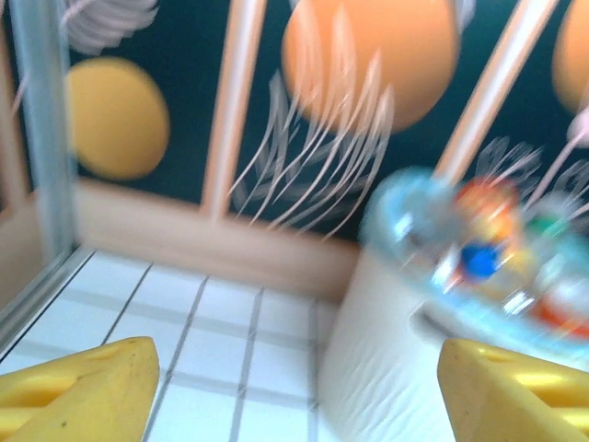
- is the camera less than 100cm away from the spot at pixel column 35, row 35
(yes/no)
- Yes
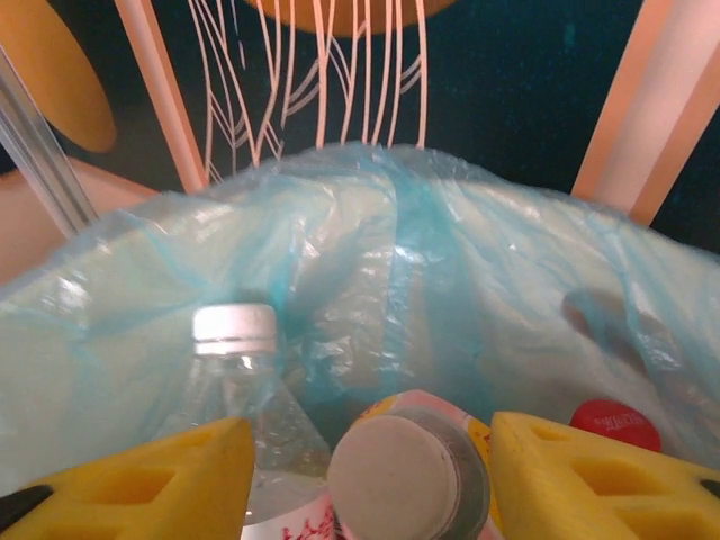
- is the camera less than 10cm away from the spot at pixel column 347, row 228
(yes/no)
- No
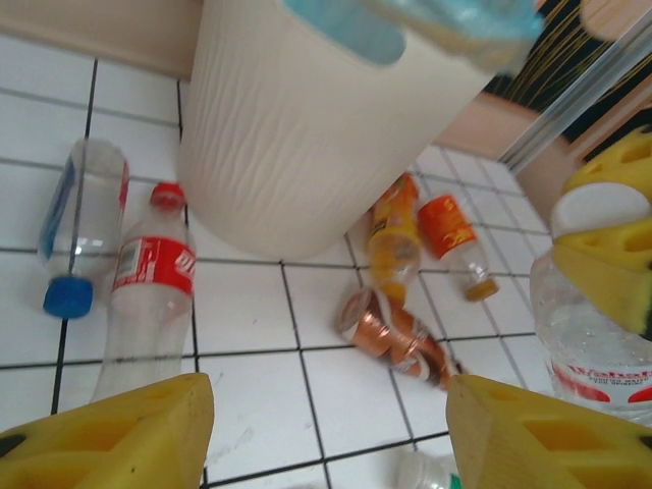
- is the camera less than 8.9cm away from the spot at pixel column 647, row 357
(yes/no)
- No
